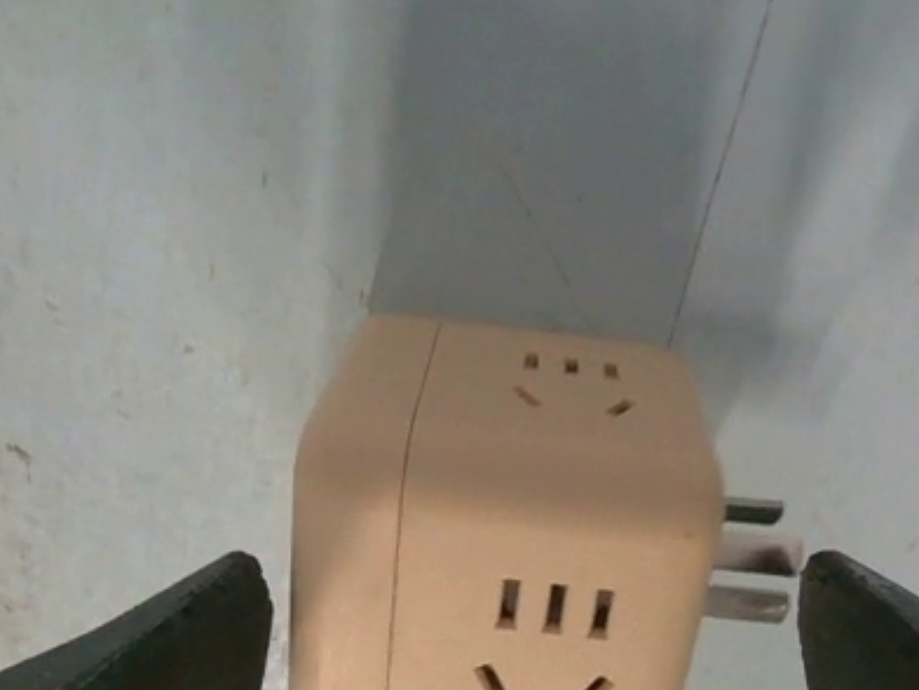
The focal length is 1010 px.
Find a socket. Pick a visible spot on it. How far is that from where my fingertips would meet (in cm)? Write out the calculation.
Where the fingertips would meet: at (528, 576), depth ≈ 14.9 cm
Socket: at (507, 536), depth ≈ 12.8 cm
Ahead = object depth - fingertip depth = 12.8 - 14.9 = -2.1 cm
Right of the fingertips ≈ -0.3 cm
Down from the fingertips ≈ -0.8 cm
Straight-line distance = √(ahead² + right² + down²) = √((-2.1)² + (-0.3)² + (-0.8)²) = 2.3 cm
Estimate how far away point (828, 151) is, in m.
0.17
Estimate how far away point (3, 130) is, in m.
0.17
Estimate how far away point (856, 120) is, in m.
0.16
